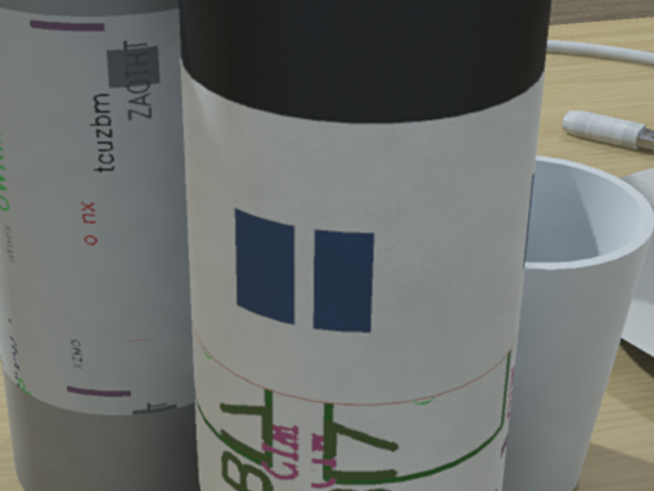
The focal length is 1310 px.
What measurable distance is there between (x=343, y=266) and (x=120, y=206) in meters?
0.081

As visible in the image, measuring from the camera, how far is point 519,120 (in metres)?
0.259

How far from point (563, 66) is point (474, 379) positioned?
17.13 inches

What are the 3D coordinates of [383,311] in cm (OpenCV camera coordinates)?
(1.1, 1.3, 26.2)

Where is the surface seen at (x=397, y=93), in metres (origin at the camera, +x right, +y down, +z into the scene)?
(0.013, -0.028, 0.240)

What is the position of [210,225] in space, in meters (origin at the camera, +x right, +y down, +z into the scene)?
(-0.024, -0.004, 0.271)

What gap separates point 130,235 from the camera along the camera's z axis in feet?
1.054

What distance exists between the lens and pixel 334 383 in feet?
0.889

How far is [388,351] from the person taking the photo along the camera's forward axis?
0.877ft

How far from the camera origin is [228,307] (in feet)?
0.904

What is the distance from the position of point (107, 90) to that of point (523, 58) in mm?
102

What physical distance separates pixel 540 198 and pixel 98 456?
147 mm

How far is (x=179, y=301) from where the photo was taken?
33.5 centimetres

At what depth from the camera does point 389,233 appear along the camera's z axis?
0.833 ft

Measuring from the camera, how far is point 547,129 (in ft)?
2.023

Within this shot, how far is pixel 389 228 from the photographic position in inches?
9.97
